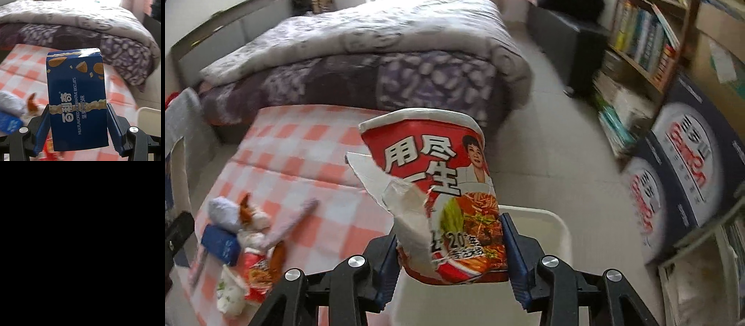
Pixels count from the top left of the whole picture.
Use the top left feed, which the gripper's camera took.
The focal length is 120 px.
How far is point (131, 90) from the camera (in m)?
0.79
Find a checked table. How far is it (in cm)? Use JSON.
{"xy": [7, 69], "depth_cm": 48.3}
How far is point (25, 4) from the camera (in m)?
1.48
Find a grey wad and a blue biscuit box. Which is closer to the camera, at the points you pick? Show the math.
Grey wad: at (8, 102), depth ≈ 29.0 cm
Blue biscuit box: at (76, 98), depth ≈ 10.6 cm
Depths: 10.6 < 29.0
Closer to the camera: blue biscuit box
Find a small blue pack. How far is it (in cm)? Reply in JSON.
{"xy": [1, 121], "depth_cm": 26.7}
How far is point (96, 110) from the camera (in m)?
0.10
